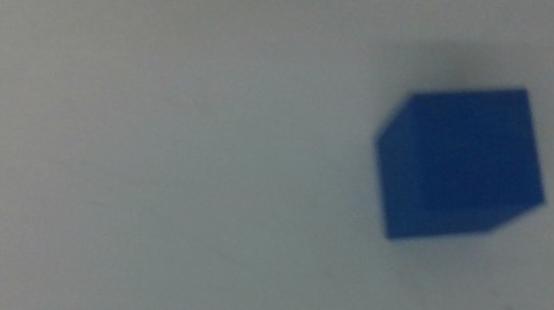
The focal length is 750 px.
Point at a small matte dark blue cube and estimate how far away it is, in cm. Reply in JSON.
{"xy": [456, 141], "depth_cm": 30.7}
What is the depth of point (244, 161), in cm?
34.7
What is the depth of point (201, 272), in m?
0.332
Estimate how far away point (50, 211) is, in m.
0.329
